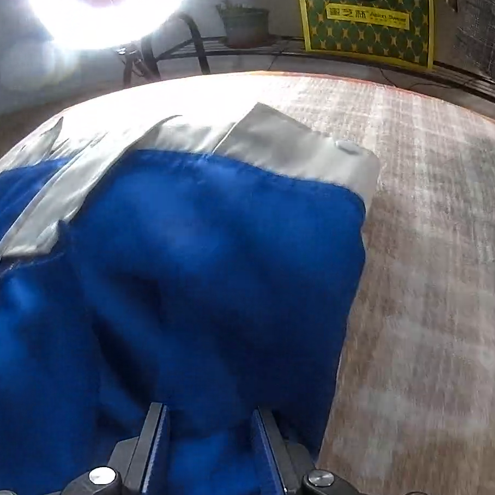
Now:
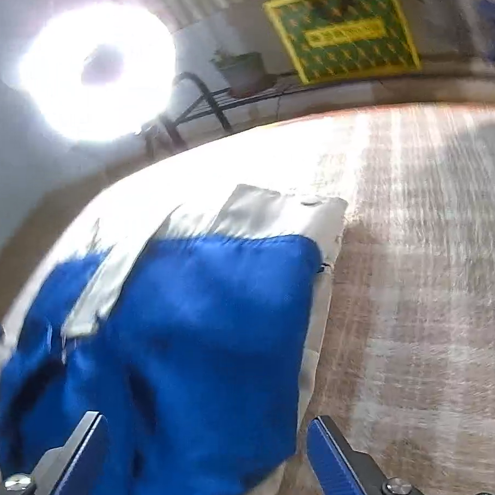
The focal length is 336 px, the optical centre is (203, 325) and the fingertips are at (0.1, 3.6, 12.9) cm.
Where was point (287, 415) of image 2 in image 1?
[322, 400]
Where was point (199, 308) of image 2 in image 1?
[203, 246]
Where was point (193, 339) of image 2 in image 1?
[191, 286]
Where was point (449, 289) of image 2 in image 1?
[477, 286]
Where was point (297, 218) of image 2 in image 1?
[337, 164]
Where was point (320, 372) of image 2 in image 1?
[345, 350]
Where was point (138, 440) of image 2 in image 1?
[103, 402]
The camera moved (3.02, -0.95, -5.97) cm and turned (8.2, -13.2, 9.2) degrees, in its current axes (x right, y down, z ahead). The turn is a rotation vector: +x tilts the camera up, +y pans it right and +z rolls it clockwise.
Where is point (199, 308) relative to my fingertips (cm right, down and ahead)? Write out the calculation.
Same point in image 1: (203, 246)
Lens distortion: small
Without the rotation = (203, 246) rotated by (-8.2, 13.2, -9.2) degrees = (272, 289)
Disparity in x = 272 - 199 = 73 px
Pixels from centre = 272 - 203 = 69 px
Depth = (focal length · move right - pixels from centre · move ahead) / disparity = (336 · 3.02 - 69 · (-5.97)) / 73 = (1014.72 - (-411.93)) / 73 = 1426.65 / 73 = 19.5 cm
Right of the camera = (x - centre x) · depth / focal length = (199 - 203) · 19.5 / 336 = -0.2 cm
Down from the camera = (y - centre y) · depth / focal length = (308 - 325) · 19.5 / 336 = -1.0 cm
Offset = (right, down, depth) - fingertips = (-0.2, -1.0, 19.5) - (0.1, 3.6, 12.9) = (-0.3, -4.6, 6.6) cm
If I closed now, would that point be between the fingertips? no
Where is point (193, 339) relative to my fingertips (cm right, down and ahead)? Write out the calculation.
Same point in image 1: (191, 286)
Lens distortion: small
Without the rotation = (191, 286) rotated by (-8.2, 13.2, -9.2) degrees = (267, 330)
Disparity in x = 267 - 193 = 74 px
Pixels from centre = 267 - 203 = 64 px
Depth = (focal length · move right - pixels from centre · move ahead) / disparity = (336 · 3.02 - 64 · (-5.97)) / 74 = (1014.72 - (-382.08)) / 74 = 1396.8 / 74 = 18.9 cm
Right of the camera = (x - centre x) · depth / focal length = (193 - 203) · 18.9 / 336 = -0.6 cm
Down from the camera = (y - centre y) · depth / focal length = (339 - 325) · 18.9 / 336 = 0.8 cm
Offset = (right, down, depth) - fingertips = (-0.6, 0.8, 18.9) - (0.1, 3.6, 12.9) = (-0.7, -2.8, 6.0) cm
If I closed now, would that point be between the fingertips? no
